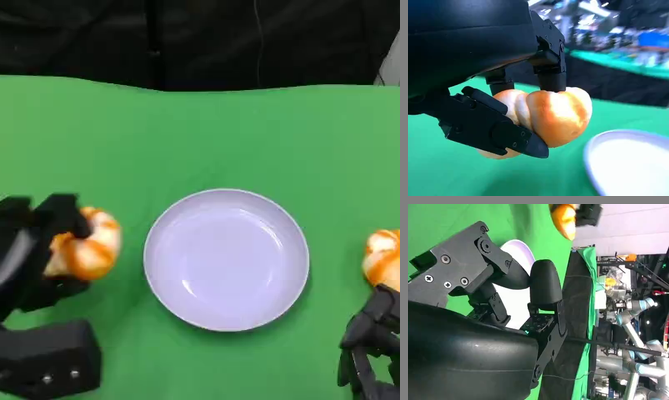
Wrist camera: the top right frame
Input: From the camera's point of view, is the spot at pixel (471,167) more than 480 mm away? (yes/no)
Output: no
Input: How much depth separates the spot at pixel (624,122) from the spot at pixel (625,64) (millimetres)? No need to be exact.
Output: 532 mm
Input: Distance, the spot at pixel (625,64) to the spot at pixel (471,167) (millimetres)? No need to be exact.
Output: 955 mm
